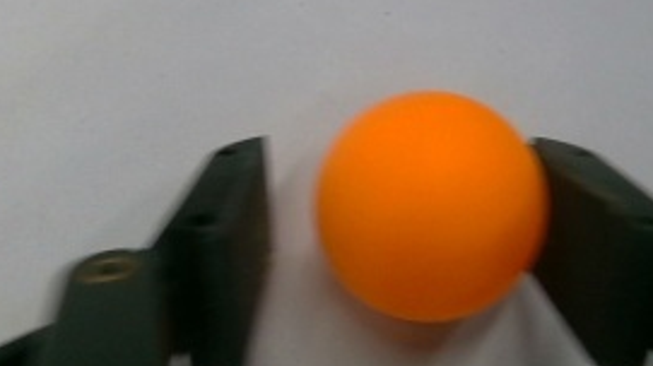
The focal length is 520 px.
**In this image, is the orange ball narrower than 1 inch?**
No

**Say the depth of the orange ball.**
The image puts the orange ball at a depth of 3.2 inches.

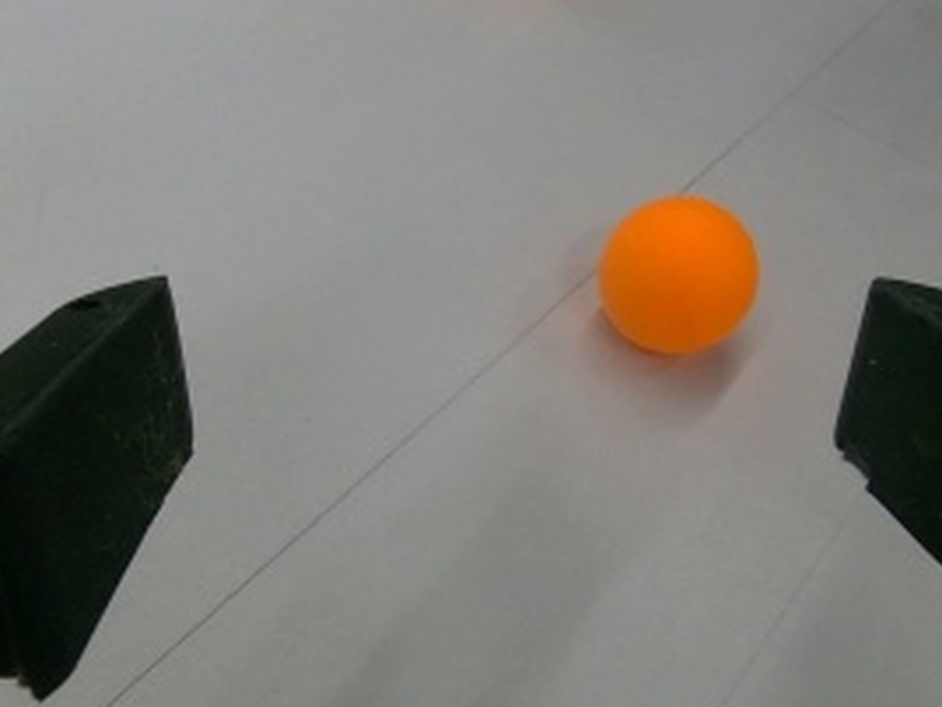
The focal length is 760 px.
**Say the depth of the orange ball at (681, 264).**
The image puts the orange ball at (681, 264) at a depth of 7.1 inches.

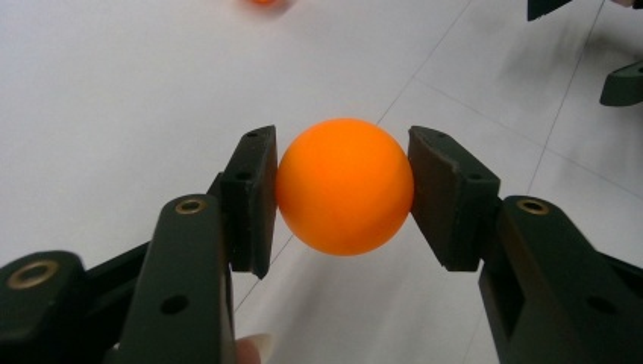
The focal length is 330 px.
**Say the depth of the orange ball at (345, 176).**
The image puts the orange ball at (345, 176) at a depth of 3.4 inches.

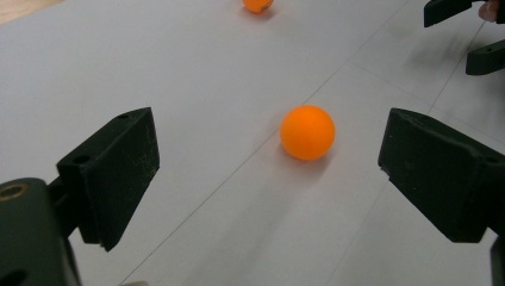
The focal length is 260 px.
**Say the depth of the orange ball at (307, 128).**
The image puts the orange ball at (307, 128) at a depth of 6.9 inches.

